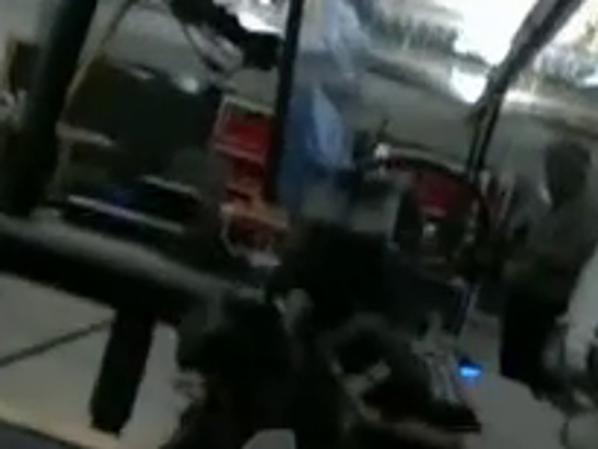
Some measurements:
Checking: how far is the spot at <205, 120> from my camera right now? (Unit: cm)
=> 558.5
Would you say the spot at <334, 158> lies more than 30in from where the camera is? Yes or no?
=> yes
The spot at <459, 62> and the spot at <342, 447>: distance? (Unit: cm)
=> 465.0
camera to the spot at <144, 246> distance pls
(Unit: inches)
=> 48.3
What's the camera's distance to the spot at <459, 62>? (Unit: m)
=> 5.008
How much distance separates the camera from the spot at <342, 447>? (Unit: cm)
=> 52.9
